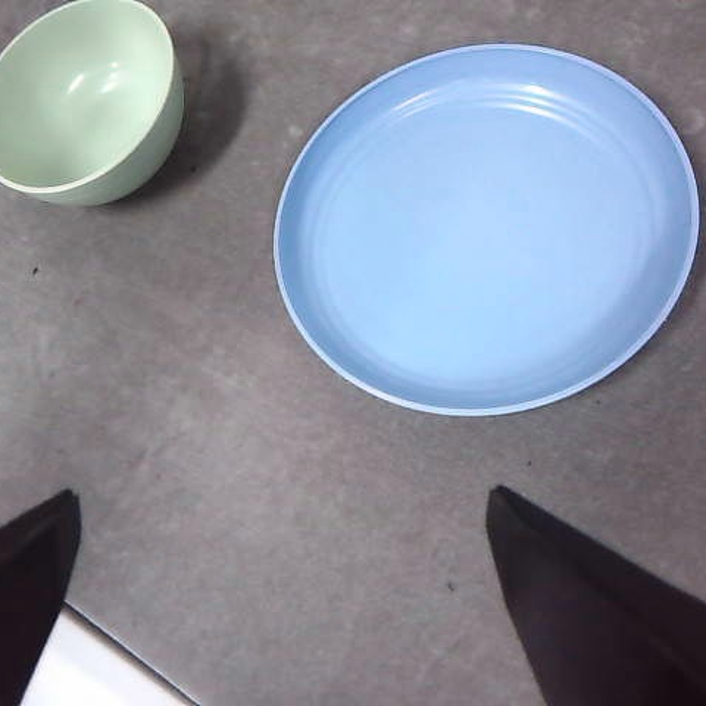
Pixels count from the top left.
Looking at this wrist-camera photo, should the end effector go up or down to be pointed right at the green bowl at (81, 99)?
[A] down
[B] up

B

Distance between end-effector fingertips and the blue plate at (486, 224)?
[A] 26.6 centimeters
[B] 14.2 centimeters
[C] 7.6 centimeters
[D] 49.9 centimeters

A

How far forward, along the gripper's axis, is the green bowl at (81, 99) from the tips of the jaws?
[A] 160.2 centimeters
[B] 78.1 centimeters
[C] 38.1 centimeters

C

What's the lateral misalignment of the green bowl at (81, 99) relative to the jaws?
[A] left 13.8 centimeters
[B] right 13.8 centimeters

A

